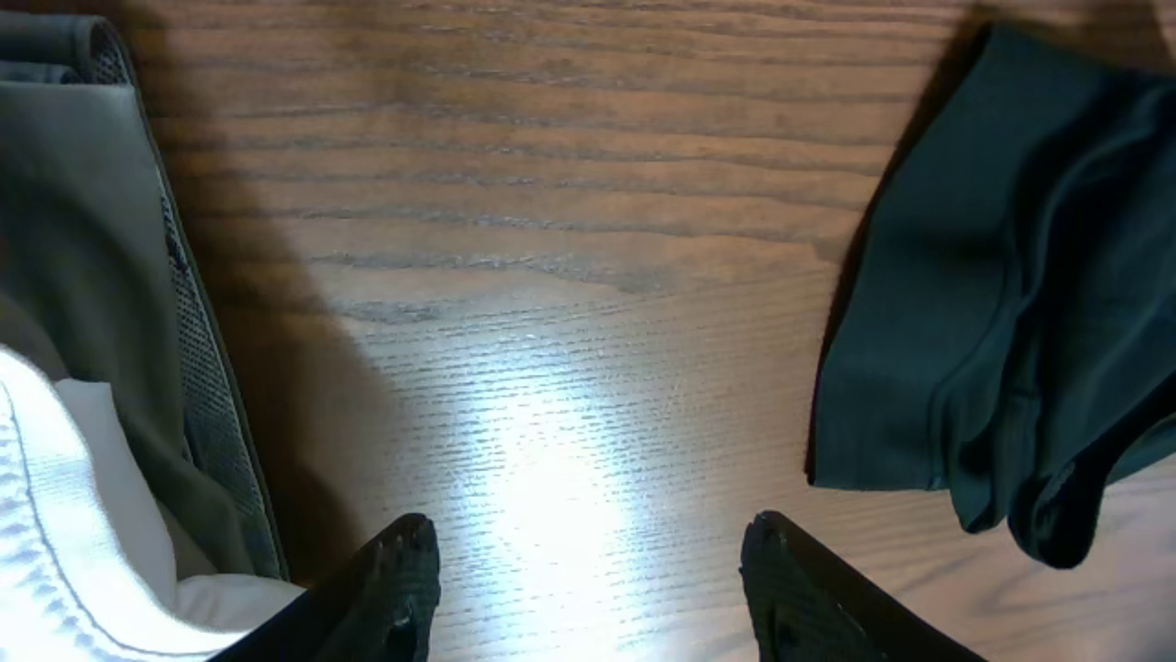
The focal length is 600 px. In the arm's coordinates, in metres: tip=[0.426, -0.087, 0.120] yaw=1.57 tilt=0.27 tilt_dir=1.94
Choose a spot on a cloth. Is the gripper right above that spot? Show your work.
Cloth: at (103, 306)
Going straight down, the gripper lands at: (499, 301)
Gap right in the image ~ -0.105 m
Gap up in the image ~ 0.016 m
Image right, in the arm's axes = (cos(yaw), sin(yaw)) = (cos(1.57), sin(1.57)) = (0.001, 1.000)
Image up, in the arm's axes = (-sin(yaw), cos(yaw)) = (-1.000, 0.001)
Move = gap right * image right + gap up * image up = -0.105 * (0.001, 1.000) + 0.016 * (-1.000, 0.001) = (-0.016, -0.105) m
Goal = tip + move = (0.426, -0.087) + (-0.016, -0.105) = (0.410, -0.192) m
Distance to move = sqrt((-0.016)**2 + (-0.105)**2) = 0.106 m
Lined up (within 0.02 m)? 0.106 >= 0.02, so no
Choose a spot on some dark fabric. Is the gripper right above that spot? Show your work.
Dark fabric: at (998, 377)
Going straight down, the gripper lands at: (499, 301)
Gap right in the image ~ 0.226 m
Gap up in the image ~ -0.048 m
Image right, in the arm's axes = (cos(yaw), sin(yaw)) = (cos(1.57), sin(1.57)) = (0.001, 1.000)
Image up, in the arm's axes = (-sin(yaw), cos(yaw)) = (-1.000, 0.001)
Move = gap right * image right + gap up * image up = 0.226 * (0.001, 1.000) + (-0.048) * (-1.000, 0.001) = (0.048, 0.226) m
Goal = tip + move = (0.426, -0.087) + (0.048, 0.226) = (0.474, 0.139) m
Distance to move = sqrt(0.048**2 + 0.226**2) = 0.231 m
Lined up (within 0.02 m)? 0.231 >= 0.02, so no
